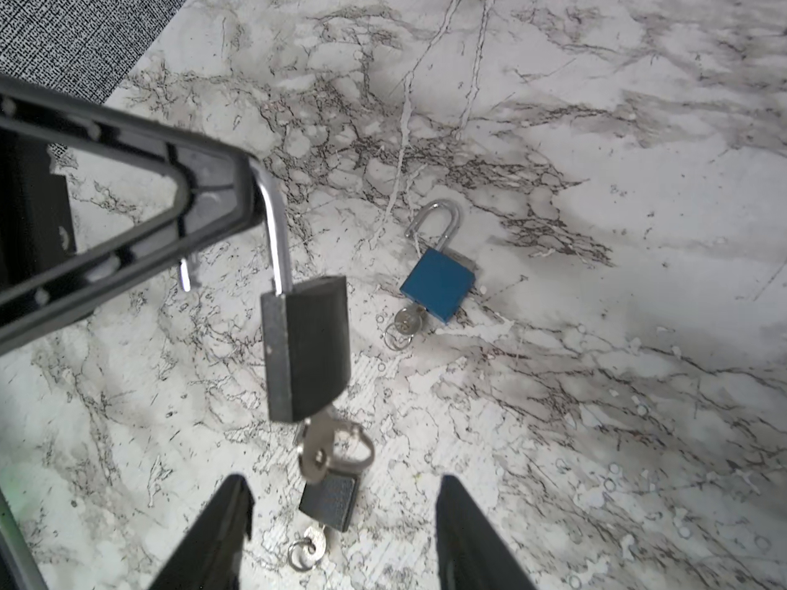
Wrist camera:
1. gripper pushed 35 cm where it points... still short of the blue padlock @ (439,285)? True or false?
False.
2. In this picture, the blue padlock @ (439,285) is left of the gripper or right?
Right.
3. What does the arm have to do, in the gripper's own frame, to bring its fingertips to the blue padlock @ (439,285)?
Right: 6.4 cm, then down: 4.6 cm, then forward: 17.2 cm.
